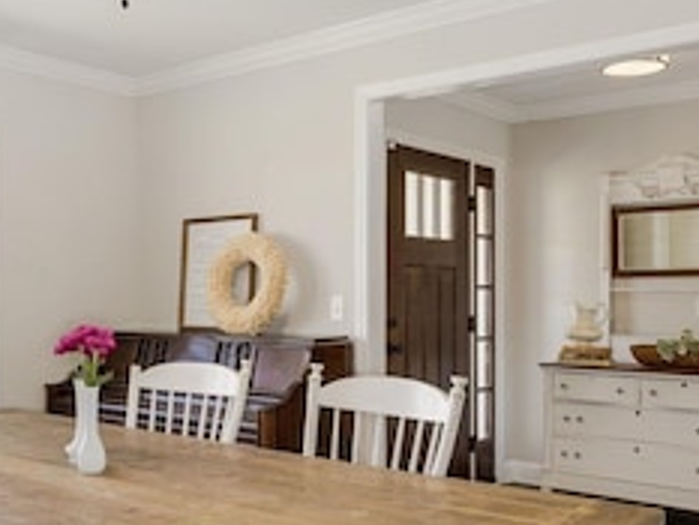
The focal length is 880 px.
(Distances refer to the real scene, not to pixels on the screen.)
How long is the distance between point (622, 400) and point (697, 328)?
2.31ft

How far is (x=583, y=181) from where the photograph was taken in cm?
567

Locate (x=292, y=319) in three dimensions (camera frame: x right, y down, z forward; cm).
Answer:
(-30, 29, 431)

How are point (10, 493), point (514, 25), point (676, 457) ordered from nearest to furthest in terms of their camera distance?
point (10, 493) → point (514, 25) → point (676, 457)

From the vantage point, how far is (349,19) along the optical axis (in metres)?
4.03

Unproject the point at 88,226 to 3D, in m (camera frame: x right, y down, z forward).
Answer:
(-1.44, -0.19, 4.72)

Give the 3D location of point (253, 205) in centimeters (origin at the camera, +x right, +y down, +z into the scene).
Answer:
(-51, -28, 448)

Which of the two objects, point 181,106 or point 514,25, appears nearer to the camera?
point 514,25

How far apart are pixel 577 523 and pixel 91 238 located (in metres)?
3.64

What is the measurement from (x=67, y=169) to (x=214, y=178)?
792 mm

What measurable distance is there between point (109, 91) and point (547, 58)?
250cm

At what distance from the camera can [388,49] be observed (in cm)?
403

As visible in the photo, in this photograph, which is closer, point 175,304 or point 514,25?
point 514,25

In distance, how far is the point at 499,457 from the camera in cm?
576

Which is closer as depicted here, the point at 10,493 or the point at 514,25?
the point at 10,493

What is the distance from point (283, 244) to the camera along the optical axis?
436 cm

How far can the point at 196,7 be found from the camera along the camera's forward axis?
3793mm

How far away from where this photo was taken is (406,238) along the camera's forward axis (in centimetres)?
502

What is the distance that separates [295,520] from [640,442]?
363cm

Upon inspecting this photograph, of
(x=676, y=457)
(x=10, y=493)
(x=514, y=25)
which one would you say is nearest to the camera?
(x=10, y=493)

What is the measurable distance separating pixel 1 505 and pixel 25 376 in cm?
276

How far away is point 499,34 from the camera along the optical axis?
146 inches

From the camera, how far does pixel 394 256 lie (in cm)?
491
